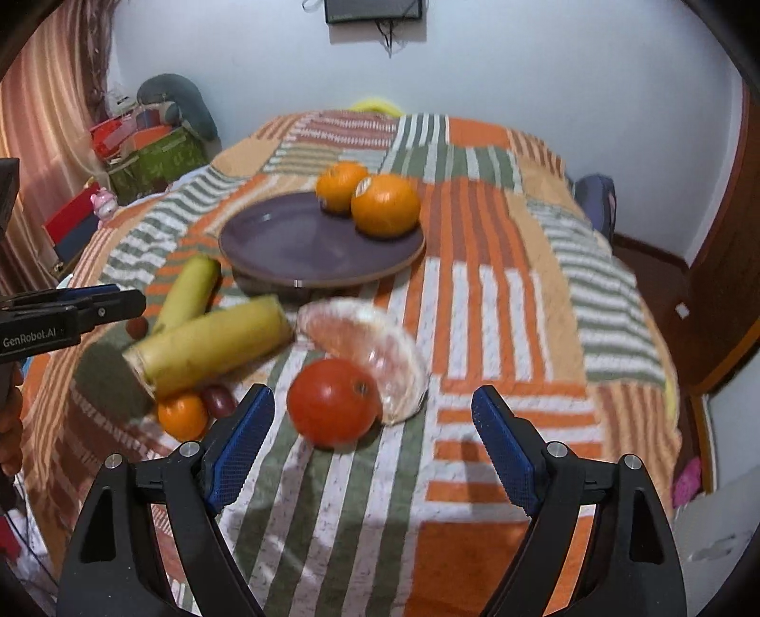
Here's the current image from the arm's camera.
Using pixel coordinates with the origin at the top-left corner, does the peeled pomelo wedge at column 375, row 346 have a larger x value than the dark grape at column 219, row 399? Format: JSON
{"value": "yes"}
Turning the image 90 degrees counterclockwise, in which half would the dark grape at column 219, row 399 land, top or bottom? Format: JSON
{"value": "bottom"}
